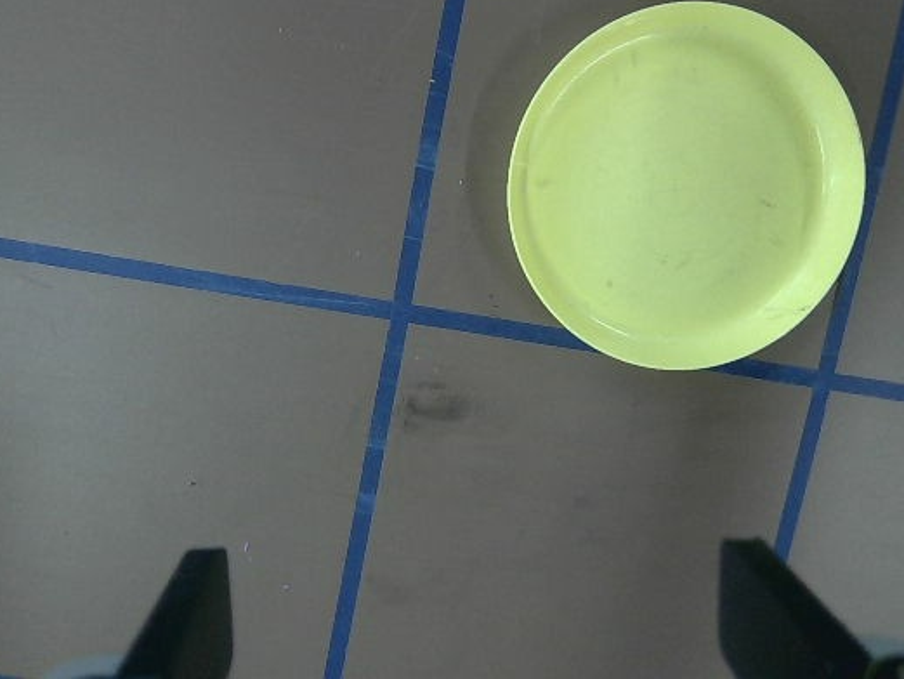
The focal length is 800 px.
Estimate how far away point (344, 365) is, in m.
0.42
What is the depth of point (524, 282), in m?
0.42
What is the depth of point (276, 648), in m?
0.44
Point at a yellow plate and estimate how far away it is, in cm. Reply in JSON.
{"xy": [687, 167], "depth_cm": 41.8}
